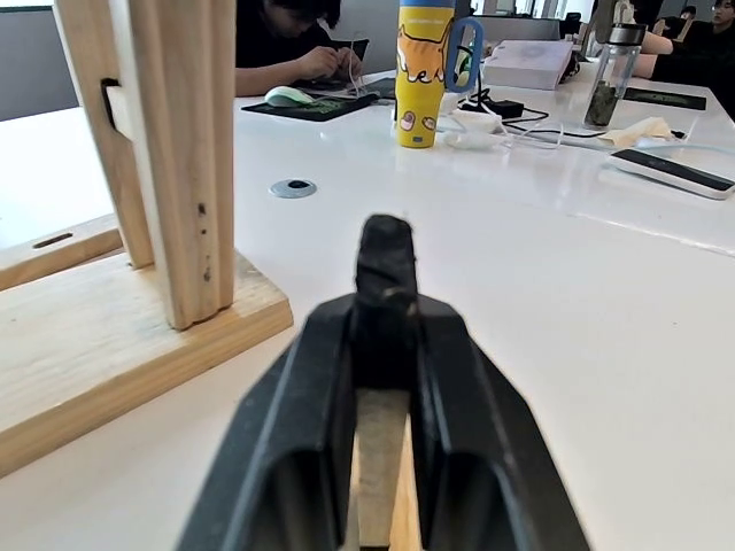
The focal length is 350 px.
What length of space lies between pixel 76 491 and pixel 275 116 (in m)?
0.668

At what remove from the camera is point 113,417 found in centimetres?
17.1

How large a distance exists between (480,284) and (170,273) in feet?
0.656

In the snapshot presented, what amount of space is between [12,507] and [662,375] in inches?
12.60

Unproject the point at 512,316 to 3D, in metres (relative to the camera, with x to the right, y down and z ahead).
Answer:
(0.093, 0.016, 0.232)

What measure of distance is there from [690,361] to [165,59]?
296 millimetres

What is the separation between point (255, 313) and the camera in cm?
20.1

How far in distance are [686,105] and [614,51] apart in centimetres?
37.4

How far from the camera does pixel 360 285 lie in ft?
0.249

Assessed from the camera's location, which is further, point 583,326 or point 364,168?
point 364,168

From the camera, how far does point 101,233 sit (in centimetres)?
27.6

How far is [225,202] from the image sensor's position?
0.167 m

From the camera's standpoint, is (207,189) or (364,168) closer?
(207,189)

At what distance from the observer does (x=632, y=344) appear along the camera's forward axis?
0.698ft

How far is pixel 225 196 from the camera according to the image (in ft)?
0.542

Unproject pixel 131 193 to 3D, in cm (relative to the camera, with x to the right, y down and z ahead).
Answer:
(-15.3, -6.3, 22.2)

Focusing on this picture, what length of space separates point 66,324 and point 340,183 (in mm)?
295

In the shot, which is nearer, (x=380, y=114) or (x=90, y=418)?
(x=90, y=418)

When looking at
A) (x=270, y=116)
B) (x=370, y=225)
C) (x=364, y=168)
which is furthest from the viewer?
(x=270, y=116)

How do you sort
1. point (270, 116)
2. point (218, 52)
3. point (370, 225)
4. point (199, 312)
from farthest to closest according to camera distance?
1. point (270, 116)
2. point (199, 312)
3. point (218, 52)
4. point (370, 225)

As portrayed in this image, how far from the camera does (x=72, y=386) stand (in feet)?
0.531

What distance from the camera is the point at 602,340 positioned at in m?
0.215

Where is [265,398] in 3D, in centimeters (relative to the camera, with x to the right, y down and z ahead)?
(-2.0, 1.9, 6.4)
